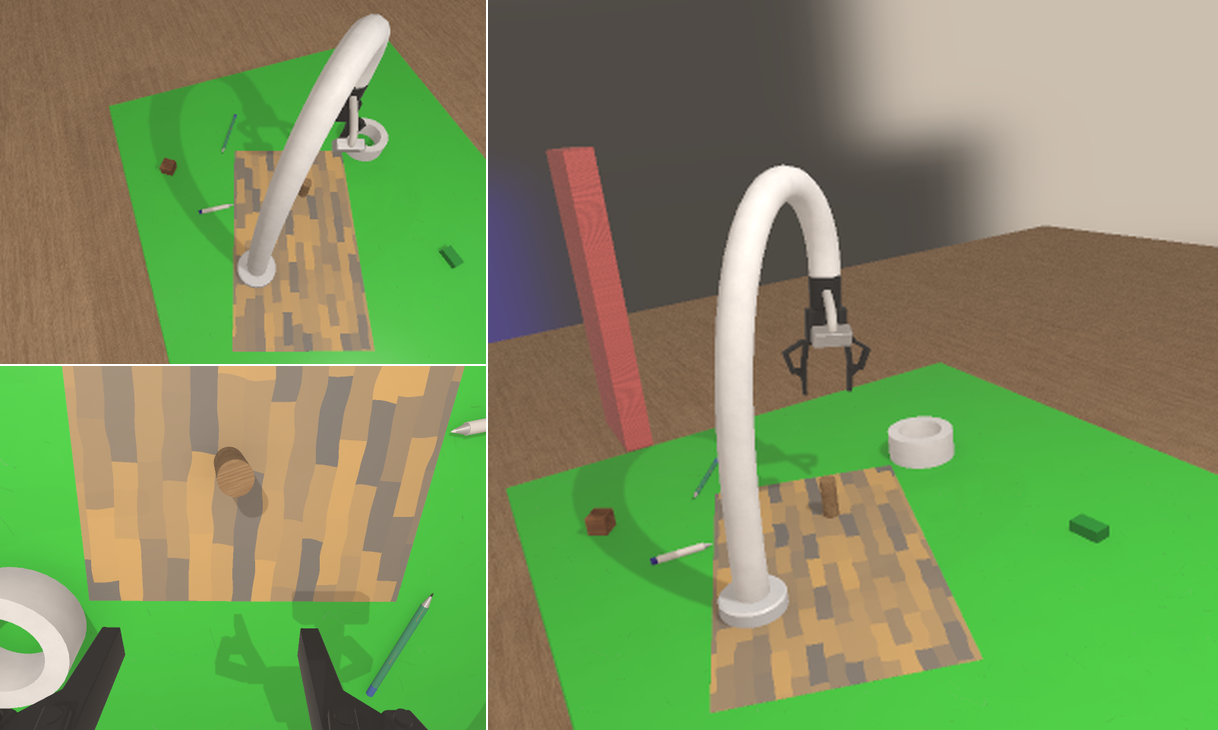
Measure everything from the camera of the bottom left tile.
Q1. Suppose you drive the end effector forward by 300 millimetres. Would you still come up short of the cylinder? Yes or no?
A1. no

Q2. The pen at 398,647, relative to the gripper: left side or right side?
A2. right

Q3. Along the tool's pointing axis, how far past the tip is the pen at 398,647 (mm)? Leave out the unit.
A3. 193

